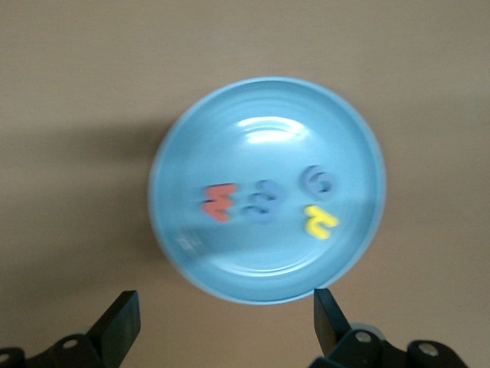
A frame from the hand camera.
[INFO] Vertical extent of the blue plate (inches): 1.0
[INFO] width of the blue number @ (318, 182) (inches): 0.9
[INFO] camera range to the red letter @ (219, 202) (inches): 10.2
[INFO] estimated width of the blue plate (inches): 7.8
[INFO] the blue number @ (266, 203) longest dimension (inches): 1.5
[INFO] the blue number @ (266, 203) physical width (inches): 1.0
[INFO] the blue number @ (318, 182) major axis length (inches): 1.2
